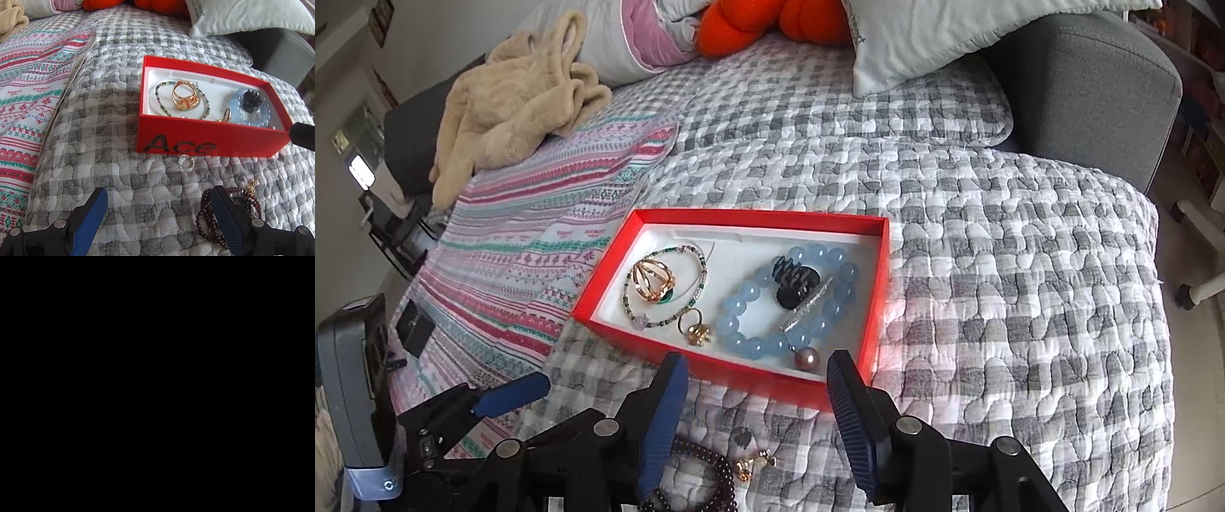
Figure out whether the red box located at (206, 145) or the spot at pixel (52, 83) is nearer the camera. Answer in a sentence. Answer: Depth-wise, of the spot at pixel (52, 83) and the red box located at (206, 145), the nearer is the red box located at (206, 145).
From the black hair clip located at (251, 100), how far is the red box located at (206, 145) in millimeters? Answer in a sentence. Answer: Taking depth into account, the black hair clip located at (251, 100) and the red box located at (206, 145) are 83 millimeters apart.
Need depth of the spot at pixel (285, 204) from the camera. In millimeters, please. Answer in a sentence. Answer: Relative to the camera, the spot at pixel (285, 204) sits at a depth of 153 millimeters.
What's the camera depth reading for the black hair clip located at (251, 100) in millimeters? Answer in a sentence. Answer: The camera is separated from the black hair clip located at (251, 100) by 180 millimeters.
How much greater is the camera distance to the spot at pixel (287, 106) than to the spot at pixel (236, 139) in millimeters? Answer in a sentence. Answer: Subtracting the depth of the spot at pixel (236, 139) from that of the spot at pixel (287, 106) gives 125 millimeters.
What's the distance from my viewpoint to the small gold earring located at (253, 184) in millimeters? Answer in a sentence. Answer: The estimated depth of the small gold earring located at (253, 184) from the camera is 165 millimeters.
distance camera the spot at pixel (52, 234)
In millimeters, please. Answer in a sentence. Answer: In camera coordinates, the spot at pixel (52, 234) has a depth of 58 millimeters.
